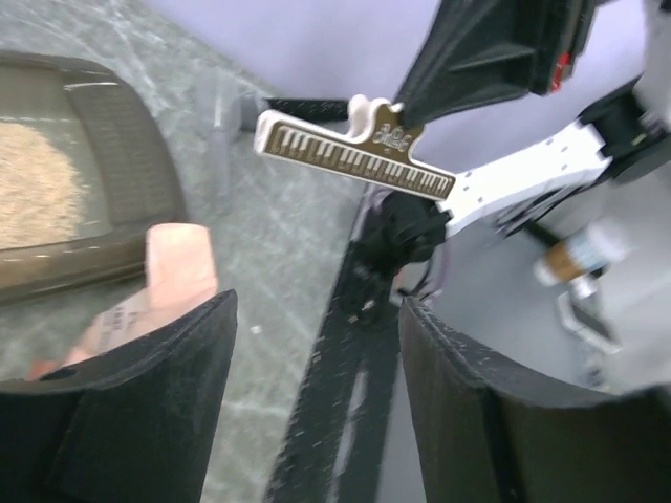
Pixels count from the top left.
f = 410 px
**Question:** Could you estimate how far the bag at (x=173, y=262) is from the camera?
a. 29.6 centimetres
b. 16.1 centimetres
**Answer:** a

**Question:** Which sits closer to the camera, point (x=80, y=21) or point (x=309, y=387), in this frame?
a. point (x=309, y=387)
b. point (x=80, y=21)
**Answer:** a

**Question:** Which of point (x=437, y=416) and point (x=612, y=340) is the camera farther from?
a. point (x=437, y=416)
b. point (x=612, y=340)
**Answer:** b

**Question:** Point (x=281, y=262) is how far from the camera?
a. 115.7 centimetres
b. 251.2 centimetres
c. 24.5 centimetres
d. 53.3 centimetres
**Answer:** d

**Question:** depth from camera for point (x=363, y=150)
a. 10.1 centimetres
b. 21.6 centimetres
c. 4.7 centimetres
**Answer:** b

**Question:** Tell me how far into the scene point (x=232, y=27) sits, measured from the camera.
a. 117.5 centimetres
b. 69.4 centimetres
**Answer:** b

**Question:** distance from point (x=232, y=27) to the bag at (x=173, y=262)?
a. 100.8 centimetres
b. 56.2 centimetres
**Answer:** b

